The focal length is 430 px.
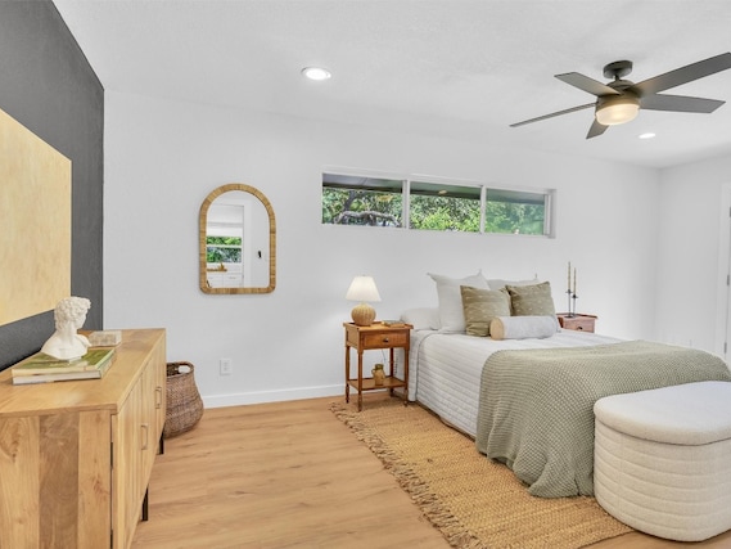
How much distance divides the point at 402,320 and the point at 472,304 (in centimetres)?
66

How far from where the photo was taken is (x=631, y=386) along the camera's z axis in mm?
2302

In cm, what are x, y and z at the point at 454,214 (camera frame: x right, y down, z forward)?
(89, -61, 431)

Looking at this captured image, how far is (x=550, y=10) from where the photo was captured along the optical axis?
2016 millimetres

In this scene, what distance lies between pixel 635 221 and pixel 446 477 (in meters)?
4.31

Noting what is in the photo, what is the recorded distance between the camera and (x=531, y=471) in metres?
2.25

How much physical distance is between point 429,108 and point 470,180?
1167 mm

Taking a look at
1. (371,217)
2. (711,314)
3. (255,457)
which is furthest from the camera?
(711,314)

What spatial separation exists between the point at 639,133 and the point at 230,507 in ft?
14.2

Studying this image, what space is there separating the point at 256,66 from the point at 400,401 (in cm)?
272

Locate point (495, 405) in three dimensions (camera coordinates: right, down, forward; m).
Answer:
(0.78, 0.78, 2.57)

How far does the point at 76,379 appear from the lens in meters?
1.42

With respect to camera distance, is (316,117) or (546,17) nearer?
(546,17)

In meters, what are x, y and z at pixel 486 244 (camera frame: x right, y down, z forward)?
(1.23, -0.30, 4.38)

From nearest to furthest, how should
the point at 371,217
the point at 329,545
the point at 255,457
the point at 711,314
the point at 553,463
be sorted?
the point at 329,545 < the point at 553,463 < the point at 255,457 < the point at 371,217 < the point at 711,314

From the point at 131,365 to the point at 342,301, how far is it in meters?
2.27

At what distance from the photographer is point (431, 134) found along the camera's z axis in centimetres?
402

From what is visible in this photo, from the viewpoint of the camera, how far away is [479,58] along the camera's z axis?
8.22 ft

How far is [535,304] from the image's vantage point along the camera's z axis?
3.58 m

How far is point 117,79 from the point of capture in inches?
113

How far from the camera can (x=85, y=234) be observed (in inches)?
104

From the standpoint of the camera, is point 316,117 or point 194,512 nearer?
point 194,512

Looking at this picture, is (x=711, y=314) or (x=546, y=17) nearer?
(x=546, y=17)
